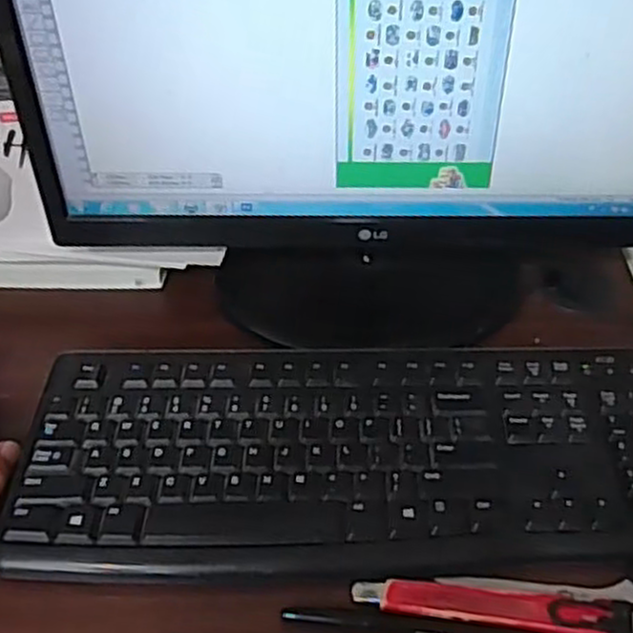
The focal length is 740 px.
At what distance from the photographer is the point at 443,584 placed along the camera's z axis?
16.26 inches

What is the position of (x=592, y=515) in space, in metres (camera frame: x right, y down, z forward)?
(0.159, 0.113, 0.431)

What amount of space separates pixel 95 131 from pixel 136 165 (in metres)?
0.033

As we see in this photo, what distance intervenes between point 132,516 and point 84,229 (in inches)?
7.72

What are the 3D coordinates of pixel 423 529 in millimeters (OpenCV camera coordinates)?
(61, 119, 429)

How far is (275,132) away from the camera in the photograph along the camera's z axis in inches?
17.94

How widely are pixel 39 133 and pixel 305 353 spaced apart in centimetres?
22.4

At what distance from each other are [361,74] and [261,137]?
0.076 meters

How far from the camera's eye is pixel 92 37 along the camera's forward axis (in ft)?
1.370

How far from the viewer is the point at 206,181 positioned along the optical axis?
1.582ft

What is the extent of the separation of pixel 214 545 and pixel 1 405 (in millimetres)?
200

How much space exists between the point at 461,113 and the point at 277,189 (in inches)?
5.07

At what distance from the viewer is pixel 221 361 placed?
0.514 metres

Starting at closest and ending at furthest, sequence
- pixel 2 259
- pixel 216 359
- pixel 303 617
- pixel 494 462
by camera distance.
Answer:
1. pixel 303 617
2. pixel 494 462
3. pixel 216 359
4. pixel 2 259

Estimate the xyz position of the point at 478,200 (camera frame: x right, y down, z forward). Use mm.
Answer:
(109, -78, 483)

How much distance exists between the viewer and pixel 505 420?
47.6 centimetres

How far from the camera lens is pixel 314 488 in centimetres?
44.8

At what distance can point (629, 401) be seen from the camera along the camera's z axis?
0.482 meters

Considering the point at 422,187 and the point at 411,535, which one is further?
the point at 422,187

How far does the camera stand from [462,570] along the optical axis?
1.384 ft

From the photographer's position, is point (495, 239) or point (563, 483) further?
point (495, 239)

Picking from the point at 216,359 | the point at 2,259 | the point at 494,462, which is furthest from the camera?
the point at 2,259
